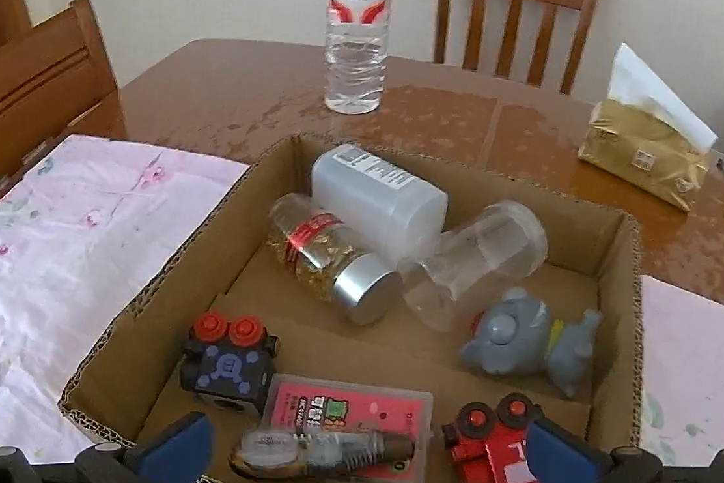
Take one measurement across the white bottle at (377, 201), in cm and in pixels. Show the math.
True size ≈ 5.2 cm
Opposite edges: (358, 239), (395, 166)
Apparent size = √((395 − 358)² + (239 − 166)²) = 82 px
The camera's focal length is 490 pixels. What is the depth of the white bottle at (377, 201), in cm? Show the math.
Distance from the camera = focal length × true size ÷ apparent size = 490 × 5.2 ÷ 82 = 31.1 cm
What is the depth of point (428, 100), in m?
0.51
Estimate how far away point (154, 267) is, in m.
0.34
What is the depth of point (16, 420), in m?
0.25
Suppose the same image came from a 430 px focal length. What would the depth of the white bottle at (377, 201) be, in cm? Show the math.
Distance from the camera = focal length × true size ÷ apparent size = 430 × 5.2 ÷ 82 = 27.3 cm
